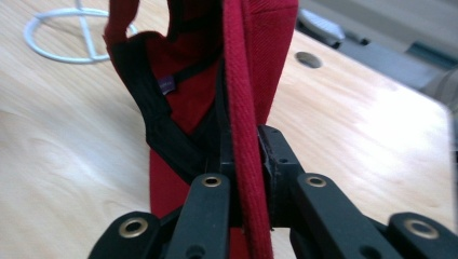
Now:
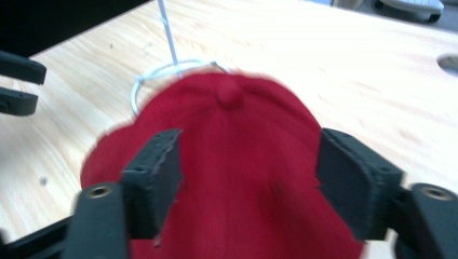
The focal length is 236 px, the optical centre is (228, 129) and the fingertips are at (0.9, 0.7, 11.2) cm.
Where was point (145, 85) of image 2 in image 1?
[46, 24]
